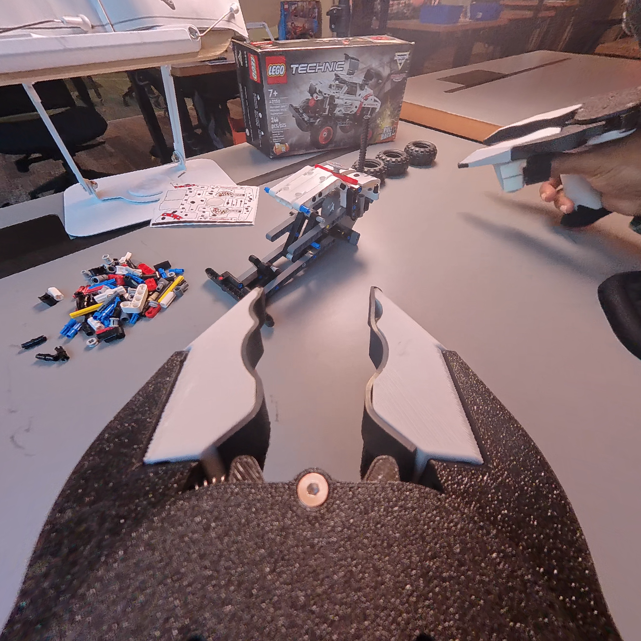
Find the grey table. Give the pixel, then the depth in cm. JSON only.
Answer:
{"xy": [433, 312], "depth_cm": 26.0}

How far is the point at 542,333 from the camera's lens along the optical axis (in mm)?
244

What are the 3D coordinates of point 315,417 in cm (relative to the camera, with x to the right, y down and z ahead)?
(-0.3, 7.0, 19.6)

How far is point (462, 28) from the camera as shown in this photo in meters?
2.286

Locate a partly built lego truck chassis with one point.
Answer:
(305,225)

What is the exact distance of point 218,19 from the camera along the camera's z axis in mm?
320

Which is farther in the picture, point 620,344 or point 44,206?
point 44,206

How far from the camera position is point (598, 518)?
0.519 feet

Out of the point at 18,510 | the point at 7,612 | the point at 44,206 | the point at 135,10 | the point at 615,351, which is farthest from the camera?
the point at 44,206

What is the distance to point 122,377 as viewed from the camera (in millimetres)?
214

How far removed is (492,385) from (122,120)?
3.965 m

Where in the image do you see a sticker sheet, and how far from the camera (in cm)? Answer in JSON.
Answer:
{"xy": [208, 208], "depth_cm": 37.0}

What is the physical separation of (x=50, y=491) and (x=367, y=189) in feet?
1.136

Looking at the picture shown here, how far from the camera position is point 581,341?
0.238 m

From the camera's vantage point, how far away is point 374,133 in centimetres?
51.8

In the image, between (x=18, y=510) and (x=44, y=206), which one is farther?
(x=44, y=206)

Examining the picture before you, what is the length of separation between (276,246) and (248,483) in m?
0.300

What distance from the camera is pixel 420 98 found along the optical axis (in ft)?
2.063

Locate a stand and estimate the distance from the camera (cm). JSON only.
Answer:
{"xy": [114, 204], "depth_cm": 37.7}

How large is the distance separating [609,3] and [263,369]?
4.216 metres

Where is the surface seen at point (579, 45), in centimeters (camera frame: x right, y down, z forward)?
(222.4, -236.8, 231.4)
